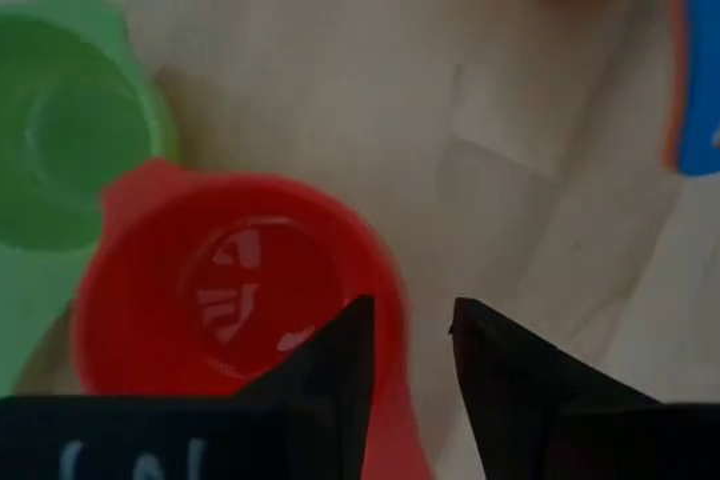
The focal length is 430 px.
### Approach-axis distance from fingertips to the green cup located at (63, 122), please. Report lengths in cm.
3.4 centimetres

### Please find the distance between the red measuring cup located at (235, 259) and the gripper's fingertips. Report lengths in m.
0.062 metres

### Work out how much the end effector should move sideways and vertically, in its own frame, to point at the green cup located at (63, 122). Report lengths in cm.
10.4 centimetres left, 4.6 centimetres up

